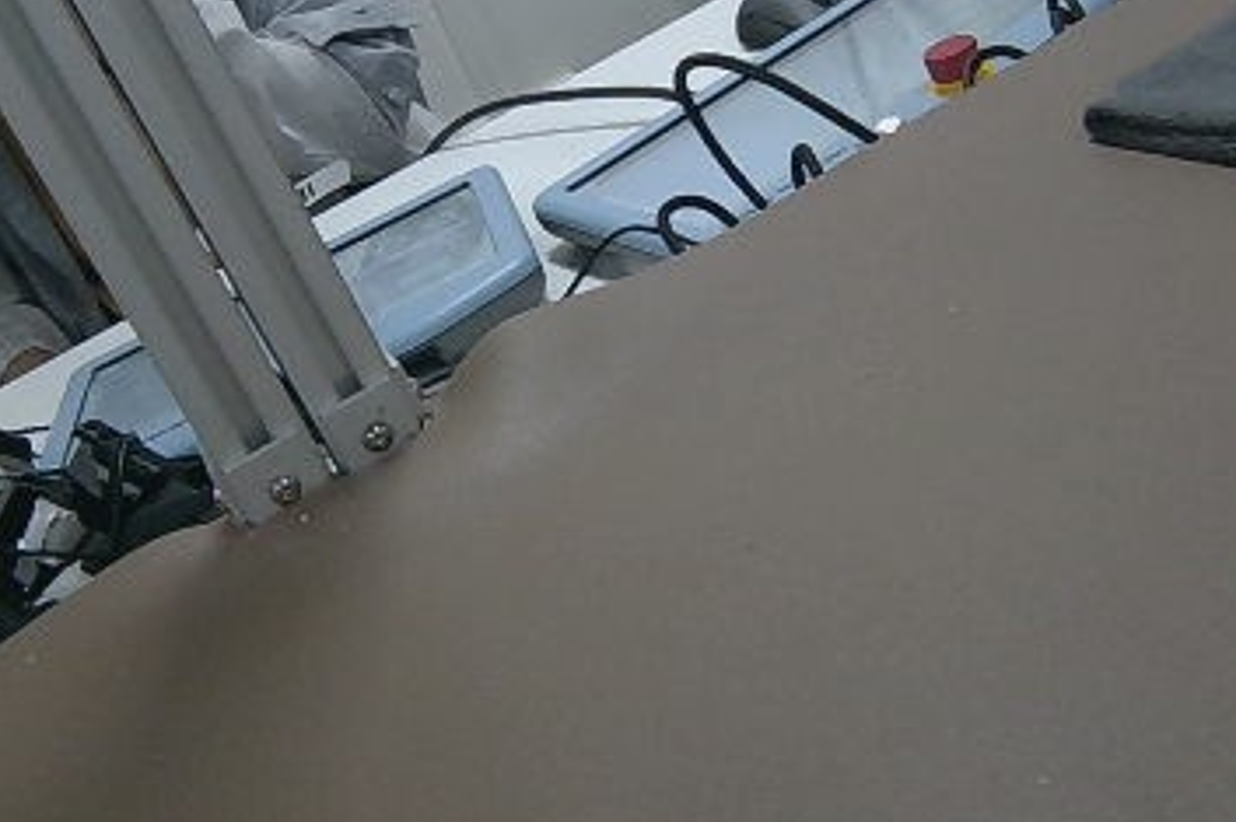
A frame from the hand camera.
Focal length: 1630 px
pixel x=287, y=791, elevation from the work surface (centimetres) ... 0.0
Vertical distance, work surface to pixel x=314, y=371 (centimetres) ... 3.9
